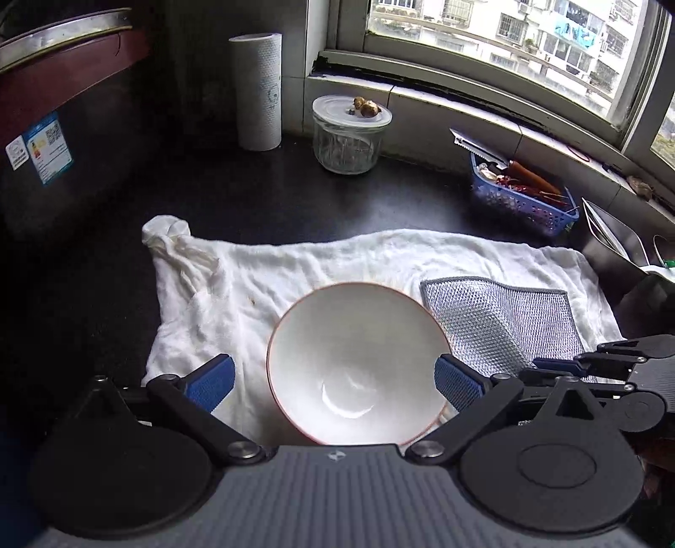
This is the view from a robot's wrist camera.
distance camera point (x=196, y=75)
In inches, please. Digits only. 15.1
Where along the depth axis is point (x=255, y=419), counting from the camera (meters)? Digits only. 0.206
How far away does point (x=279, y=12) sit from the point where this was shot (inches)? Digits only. 12.3
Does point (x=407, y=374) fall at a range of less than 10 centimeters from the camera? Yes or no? No.
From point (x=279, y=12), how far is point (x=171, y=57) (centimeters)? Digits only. 17.9
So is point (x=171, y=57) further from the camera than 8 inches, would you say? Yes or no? Yes.
